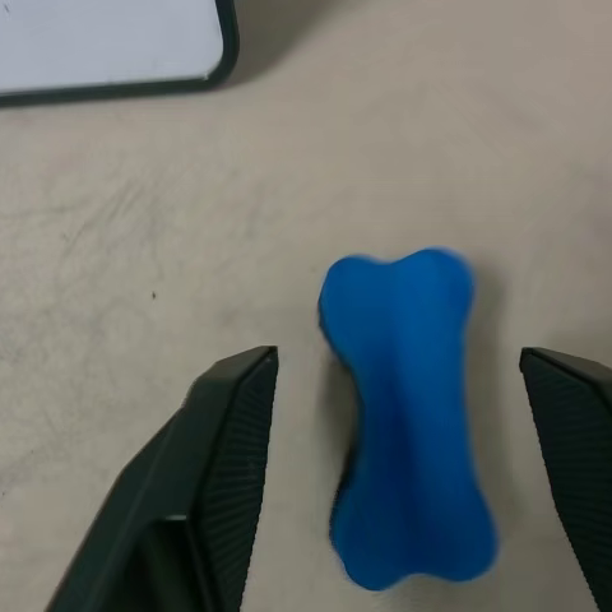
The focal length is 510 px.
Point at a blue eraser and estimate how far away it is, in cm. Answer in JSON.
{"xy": [409, 513], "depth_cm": 9.5}
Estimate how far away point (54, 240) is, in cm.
13.7
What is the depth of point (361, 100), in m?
0.153
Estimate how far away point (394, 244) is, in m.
0.135
